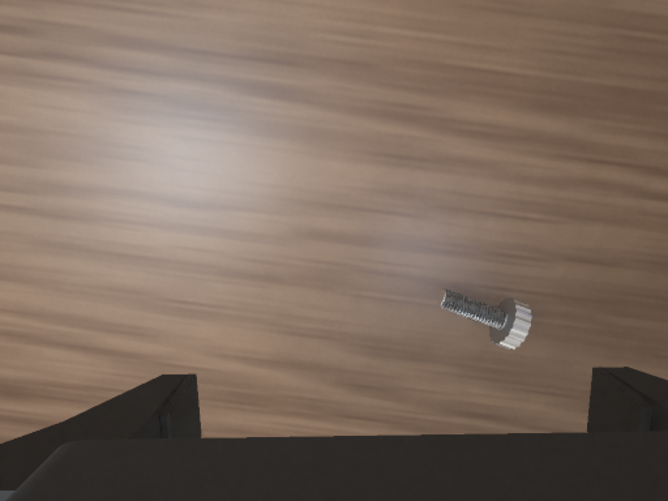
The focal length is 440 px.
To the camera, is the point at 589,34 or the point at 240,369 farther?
the point at 240,369

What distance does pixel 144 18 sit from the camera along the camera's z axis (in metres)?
0.158

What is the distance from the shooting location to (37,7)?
6.21 inches

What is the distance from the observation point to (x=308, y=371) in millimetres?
188

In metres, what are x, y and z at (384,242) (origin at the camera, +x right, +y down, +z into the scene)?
(0.020, -0.003, 0.174)

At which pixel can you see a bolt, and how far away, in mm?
(501, 320), 167 mm

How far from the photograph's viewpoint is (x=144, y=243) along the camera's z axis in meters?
0.177

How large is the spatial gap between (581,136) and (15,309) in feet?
0.780

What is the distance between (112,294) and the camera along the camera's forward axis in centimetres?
18.2

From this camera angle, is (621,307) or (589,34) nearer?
(589,34)

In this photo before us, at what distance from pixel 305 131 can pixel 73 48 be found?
9.0cm

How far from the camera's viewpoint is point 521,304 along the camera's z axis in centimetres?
16.7

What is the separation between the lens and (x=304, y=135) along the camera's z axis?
166 mm

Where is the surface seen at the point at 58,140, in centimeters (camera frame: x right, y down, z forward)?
(-10.6, -4.2, 16.8)

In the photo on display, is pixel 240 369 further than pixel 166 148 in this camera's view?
Yes

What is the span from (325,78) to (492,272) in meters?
0.099

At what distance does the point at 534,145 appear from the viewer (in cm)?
16.4

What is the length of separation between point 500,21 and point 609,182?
7.3 centimetres
